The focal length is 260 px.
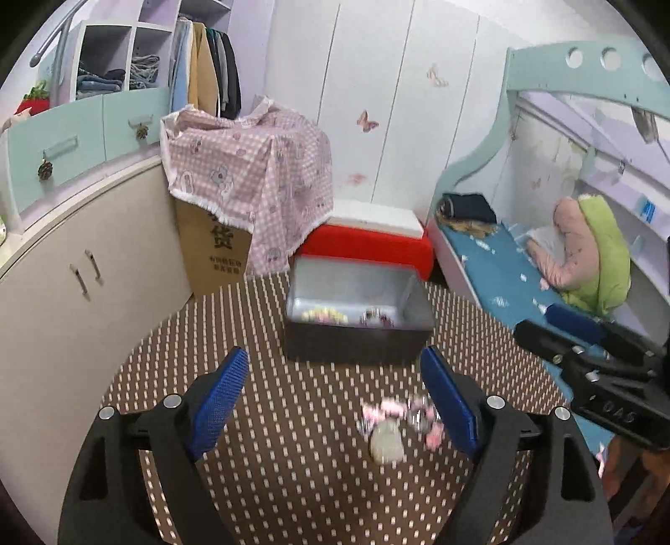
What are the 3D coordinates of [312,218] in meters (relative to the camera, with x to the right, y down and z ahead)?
(-0.120, -0.313, 1.259)

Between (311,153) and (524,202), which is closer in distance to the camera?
(311,153)

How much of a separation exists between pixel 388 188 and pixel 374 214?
0.821 feet

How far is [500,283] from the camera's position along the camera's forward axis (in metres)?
0.971

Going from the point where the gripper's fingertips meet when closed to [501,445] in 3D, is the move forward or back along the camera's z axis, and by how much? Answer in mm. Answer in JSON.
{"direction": "back", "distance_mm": 81}

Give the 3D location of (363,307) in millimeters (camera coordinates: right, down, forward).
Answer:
(35, 33, 334)

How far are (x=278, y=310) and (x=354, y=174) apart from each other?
1.357 metres

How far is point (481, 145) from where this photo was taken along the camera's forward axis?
48.88 inches

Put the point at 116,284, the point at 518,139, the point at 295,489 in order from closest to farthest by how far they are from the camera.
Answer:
the point at 295,489, the point at 116,284, the point at 518,139

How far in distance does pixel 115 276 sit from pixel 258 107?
1078 millimetres

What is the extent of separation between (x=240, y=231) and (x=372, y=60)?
1.185 metres

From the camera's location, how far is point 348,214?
4.460ft

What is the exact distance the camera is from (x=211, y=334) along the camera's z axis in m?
0.270

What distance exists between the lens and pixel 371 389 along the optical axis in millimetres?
244

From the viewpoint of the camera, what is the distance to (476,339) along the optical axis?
1.026ft

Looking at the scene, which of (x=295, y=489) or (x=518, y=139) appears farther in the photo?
(x=518, y=139)

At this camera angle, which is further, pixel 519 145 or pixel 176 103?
pixel 519 145

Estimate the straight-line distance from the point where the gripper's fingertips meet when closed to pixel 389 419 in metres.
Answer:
0.132

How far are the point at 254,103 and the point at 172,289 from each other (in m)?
1.070

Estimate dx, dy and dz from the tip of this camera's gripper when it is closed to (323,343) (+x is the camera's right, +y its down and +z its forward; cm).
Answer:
(-1.2, 2.3, 10.9)

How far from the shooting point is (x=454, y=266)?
1137mm

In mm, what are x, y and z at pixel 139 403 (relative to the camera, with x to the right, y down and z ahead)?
(-197, 122, 181)

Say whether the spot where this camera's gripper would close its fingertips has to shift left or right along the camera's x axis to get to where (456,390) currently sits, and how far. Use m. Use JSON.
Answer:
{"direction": "right", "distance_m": 0.042}

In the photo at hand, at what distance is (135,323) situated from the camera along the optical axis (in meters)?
0.739

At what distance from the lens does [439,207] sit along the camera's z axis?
4.687ft

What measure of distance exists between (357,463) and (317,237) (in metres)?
1.229

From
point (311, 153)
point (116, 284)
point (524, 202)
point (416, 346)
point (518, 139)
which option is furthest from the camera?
point (524, 202)
